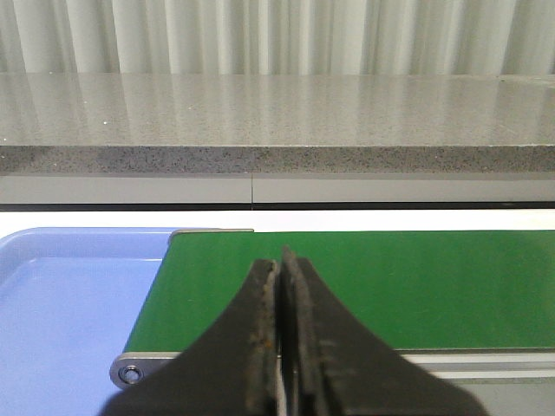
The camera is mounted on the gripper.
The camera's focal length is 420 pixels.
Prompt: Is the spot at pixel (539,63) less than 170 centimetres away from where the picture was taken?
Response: Yes.

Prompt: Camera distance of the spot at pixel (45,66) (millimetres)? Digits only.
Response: 1036

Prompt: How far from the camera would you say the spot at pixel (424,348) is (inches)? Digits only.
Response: 10.6

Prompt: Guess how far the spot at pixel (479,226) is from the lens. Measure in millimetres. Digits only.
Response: 529

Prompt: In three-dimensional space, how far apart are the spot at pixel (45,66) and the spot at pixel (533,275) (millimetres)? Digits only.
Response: 1097

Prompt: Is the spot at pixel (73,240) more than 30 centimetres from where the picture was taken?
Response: Yes.

